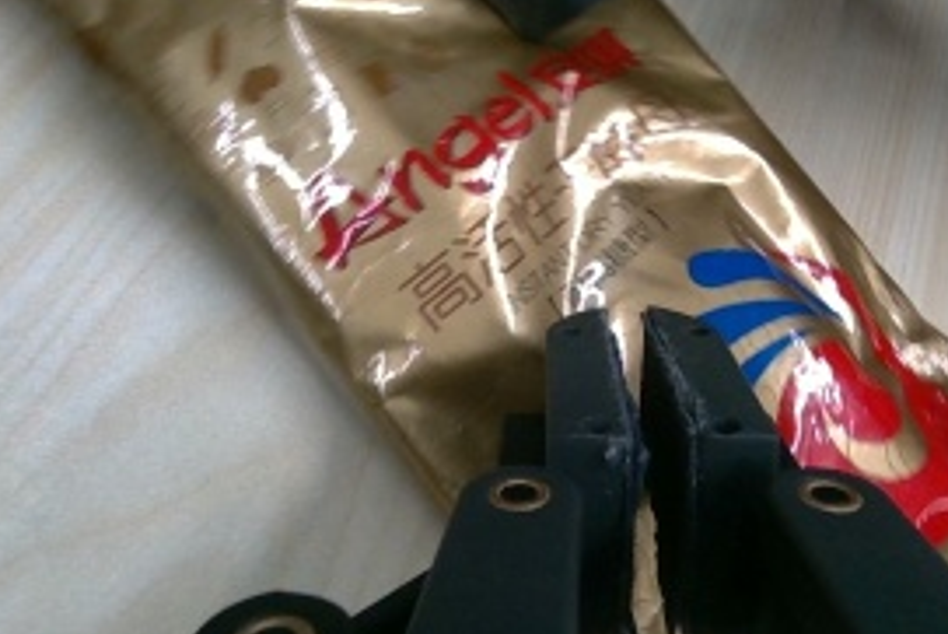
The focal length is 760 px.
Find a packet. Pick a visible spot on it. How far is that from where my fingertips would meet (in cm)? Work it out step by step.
Where the fingertips would meet: pixel (628, 369), depth ≈ 11.2 cm
Packet: pixel (480, 180), depth ≈ 11.4 cm
Forward = object depth − fingertip depth = 11.4 − 11.2 = 0.2 cm
Right of the fingertips ≈ -2.2 cm
Down from the fingertips ≈ -2.8 cm
Distance = √(forward² + right² + down²) = √(0.2² + (-2.2)² + (-2.8)²) = 3.6 cm
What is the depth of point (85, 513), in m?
0.10
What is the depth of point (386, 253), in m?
0.11
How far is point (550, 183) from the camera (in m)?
0.12
